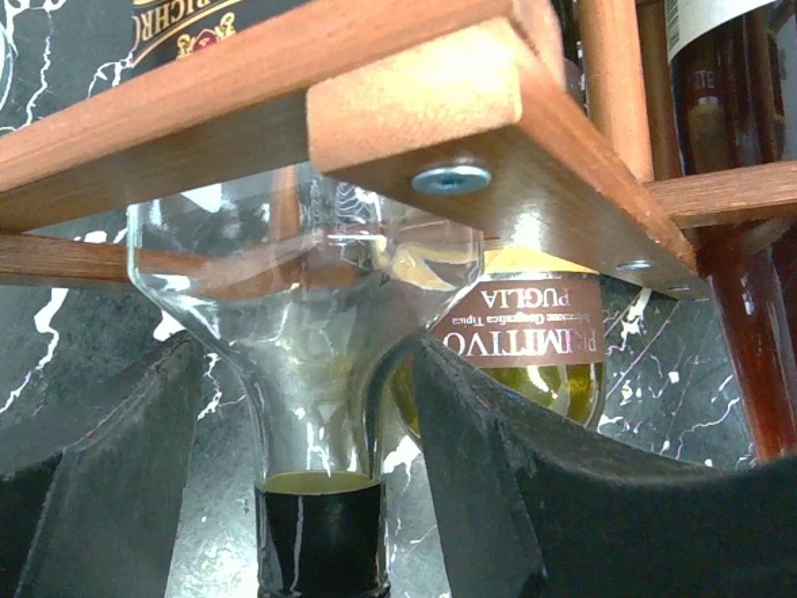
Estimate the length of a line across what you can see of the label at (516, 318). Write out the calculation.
Physical size ≈ 2.6 cm
Opposite edges: (514, 281), (520, 366)
Size in the image = √((520 - 514)² + (366 - 281)²) = 85 px
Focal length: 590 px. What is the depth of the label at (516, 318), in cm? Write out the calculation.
Distance = focal length · physical size / size in the image = 590 · 2.6 / 85 = 18.0 cm
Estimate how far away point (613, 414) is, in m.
0.303
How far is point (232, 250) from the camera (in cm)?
11.1
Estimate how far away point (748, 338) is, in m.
0.166
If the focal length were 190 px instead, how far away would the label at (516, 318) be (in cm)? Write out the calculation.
Distance = focal length · physical size / size in the image = 190 · 2.6 / 85 = 5.8 cm
